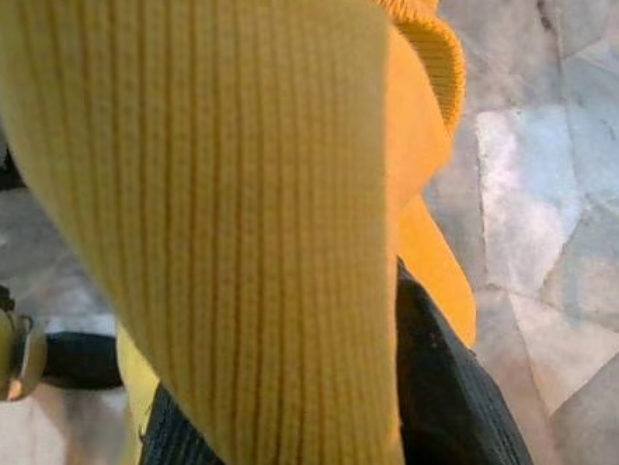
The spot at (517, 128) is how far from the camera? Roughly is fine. Around 88 cm.
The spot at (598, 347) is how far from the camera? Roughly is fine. Around 81 cm.
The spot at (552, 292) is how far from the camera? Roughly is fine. Around 82 cm.
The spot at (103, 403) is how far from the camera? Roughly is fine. Around 67 cm.
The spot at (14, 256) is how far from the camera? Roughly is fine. Around 70 cm.
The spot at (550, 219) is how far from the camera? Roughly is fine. Around 85 cm.
